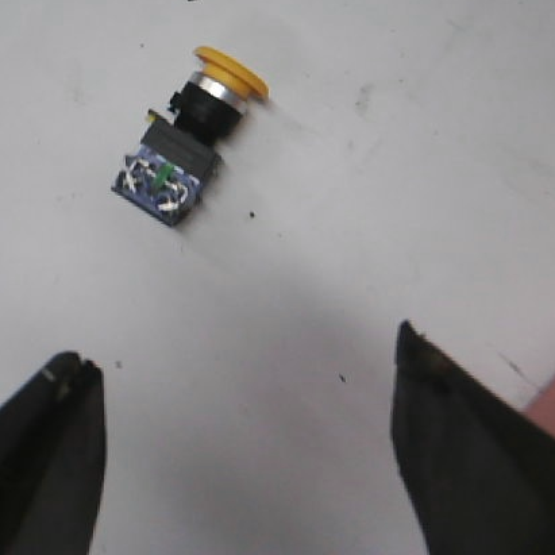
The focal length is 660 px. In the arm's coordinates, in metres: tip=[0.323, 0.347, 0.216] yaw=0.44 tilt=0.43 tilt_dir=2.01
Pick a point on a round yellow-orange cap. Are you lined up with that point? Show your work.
Round yellow-orange cap: pixel (219, 65)
Spot straight below the gripper: (246, 311)
Error right in the image ≈ -0.010 m
Error up in the image ≈ 0.106 m
Image right, in the arm's axes = (cos(yaw), sin(yaw)) = (cos(0.44), sin(0.44)) = (0.905, 0.426)
Image up, in the arm's axes = (-sin(yaw), cos(yaw)) = (-0.426, 0.905)
Move = error right × image right + error up × image up = -0.010 × (0.905, 0.426) + 0.106 × (-0.426, 0.905) = (-0.054, 0.092) m
Target = tip + move = (0.323, 0.347) + (-0.054, 0.092) = (0.269, 0.439) m
Distance to move = √((-0.054)² + 0.092²) = 0.107 m
Lined up (within 0.02 m)? 0.107 ≥ 0.02, so no
